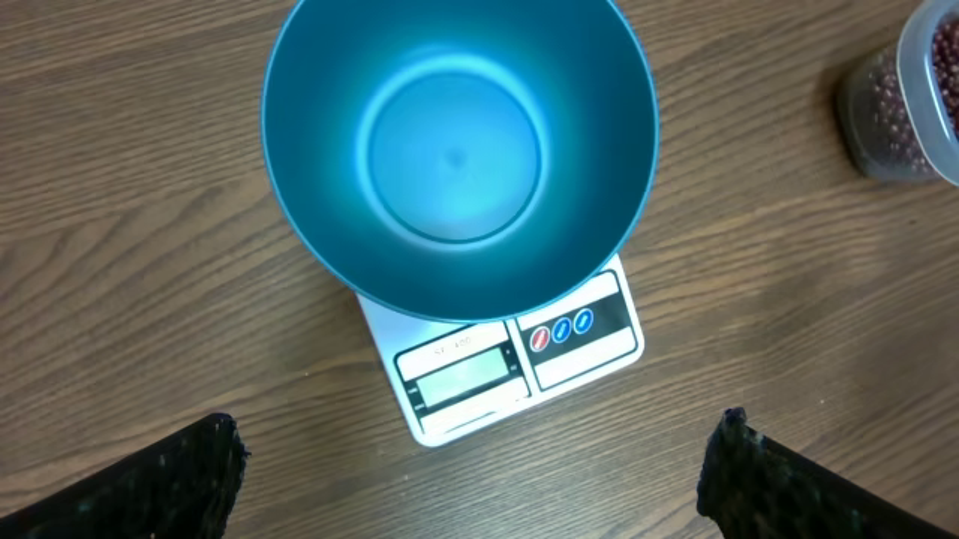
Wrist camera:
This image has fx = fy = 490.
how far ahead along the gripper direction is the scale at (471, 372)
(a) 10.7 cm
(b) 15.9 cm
(b)

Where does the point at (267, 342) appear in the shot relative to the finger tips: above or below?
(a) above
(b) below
(a)

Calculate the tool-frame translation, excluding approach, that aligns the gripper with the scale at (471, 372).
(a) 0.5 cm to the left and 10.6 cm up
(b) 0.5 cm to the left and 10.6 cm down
(b)

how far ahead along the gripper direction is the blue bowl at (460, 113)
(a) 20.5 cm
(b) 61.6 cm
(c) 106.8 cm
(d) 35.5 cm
(a)

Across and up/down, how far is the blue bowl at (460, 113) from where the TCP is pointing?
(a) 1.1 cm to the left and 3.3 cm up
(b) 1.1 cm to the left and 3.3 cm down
(a)

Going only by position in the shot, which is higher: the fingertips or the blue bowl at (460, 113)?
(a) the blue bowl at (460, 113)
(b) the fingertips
(a)

